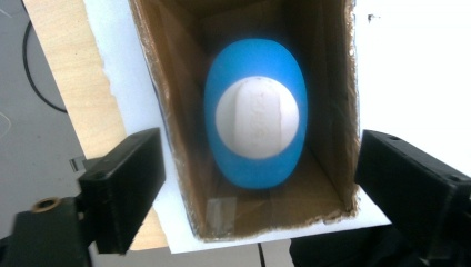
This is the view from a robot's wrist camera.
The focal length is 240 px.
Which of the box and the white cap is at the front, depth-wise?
the white cap
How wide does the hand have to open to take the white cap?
3.2 cm
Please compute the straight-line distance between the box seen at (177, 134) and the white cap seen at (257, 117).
5.8 cm
